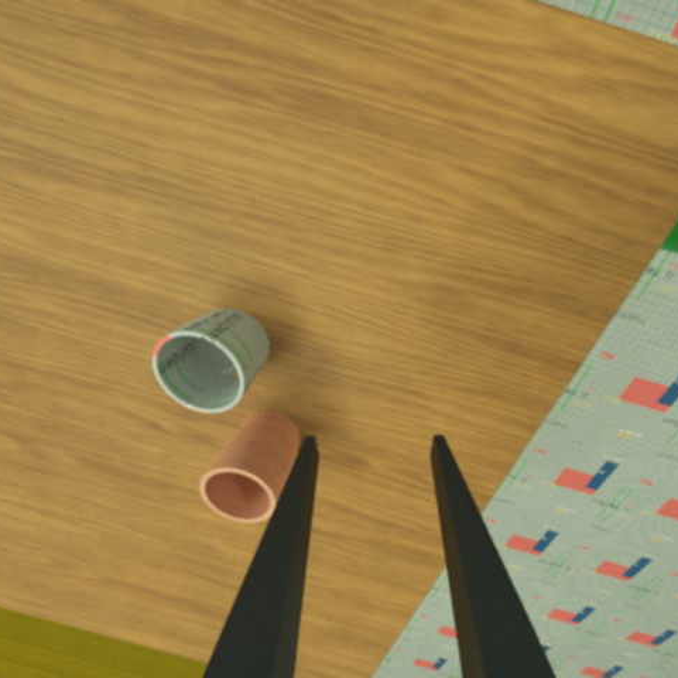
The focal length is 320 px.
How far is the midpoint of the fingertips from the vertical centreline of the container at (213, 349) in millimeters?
About 81 mm
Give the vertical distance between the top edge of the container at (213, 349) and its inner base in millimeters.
About 27 mm
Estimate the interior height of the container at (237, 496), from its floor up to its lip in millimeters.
About 41 mm
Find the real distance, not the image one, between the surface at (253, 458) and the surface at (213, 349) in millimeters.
About 59 mm
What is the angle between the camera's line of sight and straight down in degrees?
About 28 degrees
